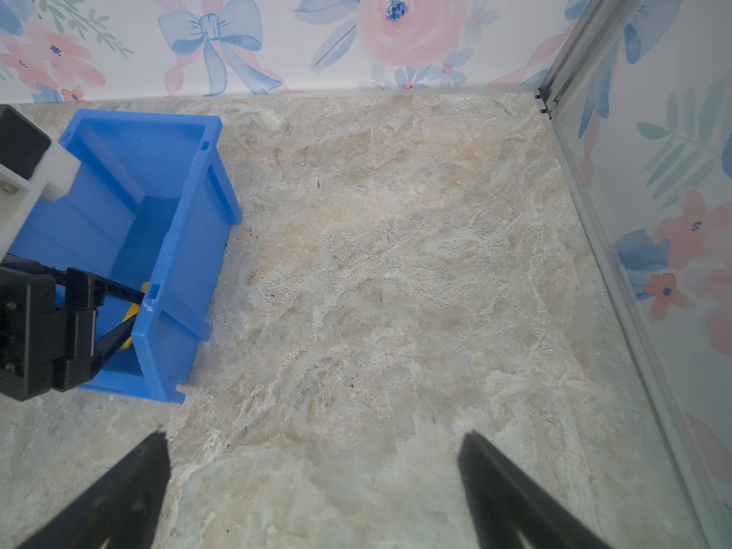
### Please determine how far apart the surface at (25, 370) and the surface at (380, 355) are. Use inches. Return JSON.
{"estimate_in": 10.4}

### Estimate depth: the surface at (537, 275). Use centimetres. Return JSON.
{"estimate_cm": 36.9}

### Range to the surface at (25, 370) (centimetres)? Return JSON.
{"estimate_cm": 14.0}

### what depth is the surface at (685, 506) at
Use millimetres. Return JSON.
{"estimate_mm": 292}

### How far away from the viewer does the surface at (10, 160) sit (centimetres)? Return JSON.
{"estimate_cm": 14.6}

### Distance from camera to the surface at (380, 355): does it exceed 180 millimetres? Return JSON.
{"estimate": true}

